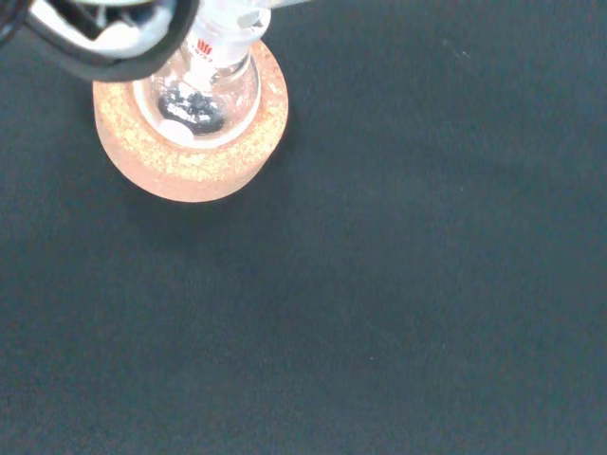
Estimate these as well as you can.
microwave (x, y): not in view
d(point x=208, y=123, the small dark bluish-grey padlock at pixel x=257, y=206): not in frame
round-bottom flask position in the image: x=198, y=89
